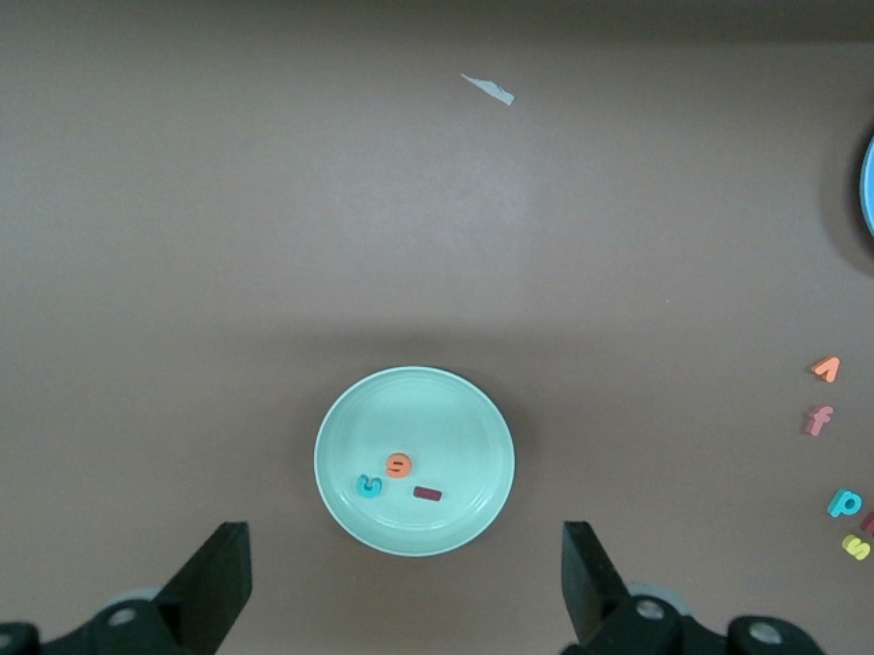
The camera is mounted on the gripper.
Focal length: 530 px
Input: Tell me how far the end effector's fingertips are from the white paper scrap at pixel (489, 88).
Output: Distance is 17.5 in.
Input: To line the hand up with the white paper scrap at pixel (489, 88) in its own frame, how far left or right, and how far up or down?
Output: The gripper should go 2.2 in right and 10.3 in up.
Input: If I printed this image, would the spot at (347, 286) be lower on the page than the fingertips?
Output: No.
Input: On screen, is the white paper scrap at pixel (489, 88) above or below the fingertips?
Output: The white paper scrap at pixel (489, 88) appears above the fingertips in the image.
